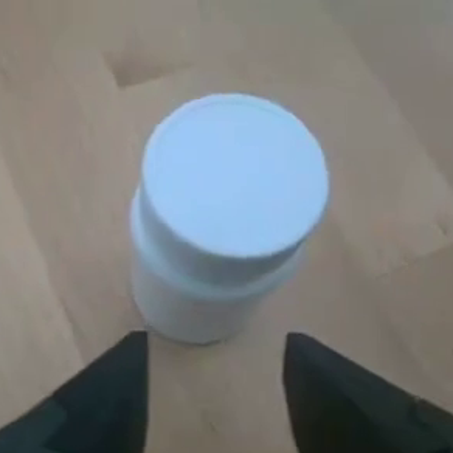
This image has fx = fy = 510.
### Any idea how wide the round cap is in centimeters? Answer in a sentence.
The round cap is approximately 3.4 cm in width.

